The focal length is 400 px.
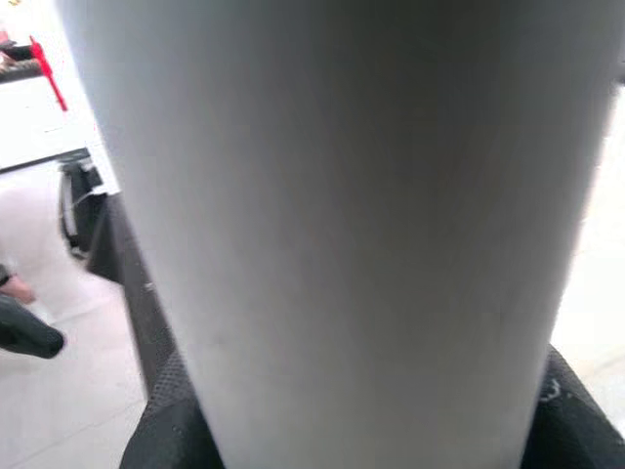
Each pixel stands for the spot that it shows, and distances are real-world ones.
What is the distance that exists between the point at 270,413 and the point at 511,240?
54mm

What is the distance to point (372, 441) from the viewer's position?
0.075m

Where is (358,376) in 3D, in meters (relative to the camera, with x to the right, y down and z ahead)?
(0.008, 0.027, 0.072)

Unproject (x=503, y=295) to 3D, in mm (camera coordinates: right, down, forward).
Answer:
(34, 12, 71)

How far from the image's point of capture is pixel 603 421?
0.074 m

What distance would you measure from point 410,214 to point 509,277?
0.91 inches

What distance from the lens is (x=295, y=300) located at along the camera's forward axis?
0.068 meters

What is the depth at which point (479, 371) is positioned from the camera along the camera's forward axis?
75mm

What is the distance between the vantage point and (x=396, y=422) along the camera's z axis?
74 mm

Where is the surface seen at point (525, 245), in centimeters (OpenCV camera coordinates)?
(3.7, 0.3, 6.8)

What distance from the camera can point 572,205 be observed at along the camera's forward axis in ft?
0.227

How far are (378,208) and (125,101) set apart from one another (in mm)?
41

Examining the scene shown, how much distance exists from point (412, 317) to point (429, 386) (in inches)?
0.60

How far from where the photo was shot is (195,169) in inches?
2.42

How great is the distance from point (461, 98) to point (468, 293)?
33 millimetres

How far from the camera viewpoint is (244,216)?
2.47 inches

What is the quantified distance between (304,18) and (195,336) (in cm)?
5.7

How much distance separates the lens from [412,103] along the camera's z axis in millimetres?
58
